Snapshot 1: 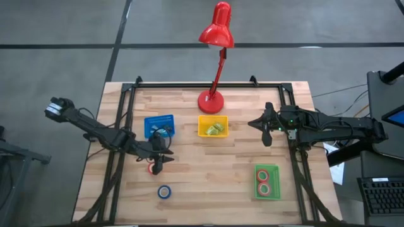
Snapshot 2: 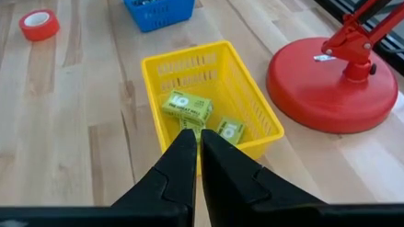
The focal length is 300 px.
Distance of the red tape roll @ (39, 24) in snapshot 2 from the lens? 0.458 m.
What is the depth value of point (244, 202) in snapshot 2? 0.066 m.
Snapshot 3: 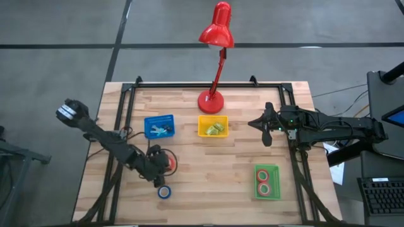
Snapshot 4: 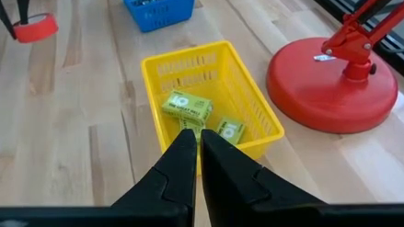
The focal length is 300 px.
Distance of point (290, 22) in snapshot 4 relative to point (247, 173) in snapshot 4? 0.451 m.
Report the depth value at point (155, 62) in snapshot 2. 0.348 m.
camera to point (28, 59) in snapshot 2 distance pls 0.438 m.
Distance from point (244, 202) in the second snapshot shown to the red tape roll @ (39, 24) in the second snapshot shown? 0.507 m.
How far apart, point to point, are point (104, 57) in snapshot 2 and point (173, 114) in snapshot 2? 0.175 m.
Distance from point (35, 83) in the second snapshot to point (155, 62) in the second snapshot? 0.191 m.
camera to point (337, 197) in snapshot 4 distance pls 0.298 m.
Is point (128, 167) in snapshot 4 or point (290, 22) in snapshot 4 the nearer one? Point (128, 167) in snapshot 4.
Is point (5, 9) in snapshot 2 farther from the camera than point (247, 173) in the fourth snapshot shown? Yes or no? Yes.
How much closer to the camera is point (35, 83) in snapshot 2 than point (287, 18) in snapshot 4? 0.082 m.
